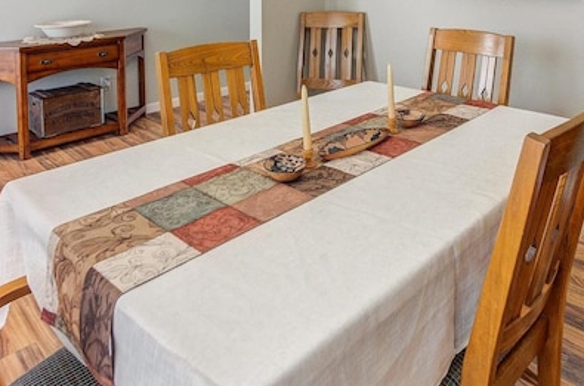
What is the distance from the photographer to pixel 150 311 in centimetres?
100

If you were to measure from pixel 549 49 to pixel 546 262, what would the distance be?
193 cm

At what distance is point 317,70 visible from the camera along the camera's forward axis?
3631mm

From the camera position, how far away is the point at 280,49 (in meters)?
3.59

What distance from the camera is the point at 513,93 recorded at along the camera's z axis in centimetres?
298

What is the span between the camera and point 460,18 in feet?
10.1

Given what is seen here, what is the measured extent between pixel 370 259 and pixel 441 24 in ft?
7.82

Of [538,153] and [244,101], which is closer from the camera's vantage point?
[538,153]

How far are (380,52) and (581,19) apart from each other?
3.92ft

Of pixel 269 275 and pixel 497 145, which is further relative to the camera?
pixel 497 145

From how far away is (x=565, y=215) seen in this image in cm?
119

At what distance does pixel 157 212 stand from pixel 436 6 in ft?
7.74

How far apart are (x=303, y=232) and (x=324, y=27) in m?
2.57

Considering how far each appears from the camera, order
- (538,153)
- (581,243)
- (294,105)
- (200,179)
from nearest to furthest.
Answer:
1. (538,153)
2. (200,179)
3. (294,105)
4. (581,243)

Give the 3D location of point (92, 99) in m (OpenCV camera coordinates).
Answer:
(-1.43, -0.67, 4.39)

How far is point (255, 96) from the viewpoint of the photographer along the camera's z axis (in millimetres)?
2400

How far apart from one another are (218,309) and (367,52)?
2.84m

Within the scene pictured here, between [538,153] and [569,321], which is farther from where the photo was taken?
[569,321]

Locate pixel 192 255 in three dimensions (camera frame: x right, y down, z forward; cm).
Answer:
(-19, 12, 117)

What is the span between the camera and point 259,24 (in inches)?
135

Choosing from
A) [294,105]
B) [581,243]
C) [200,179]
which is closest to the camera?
[200,179]

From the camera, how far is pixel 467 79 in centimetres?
244

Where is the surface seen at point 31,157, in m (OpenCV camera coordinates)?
(-1.74, -0.24, 4.14)
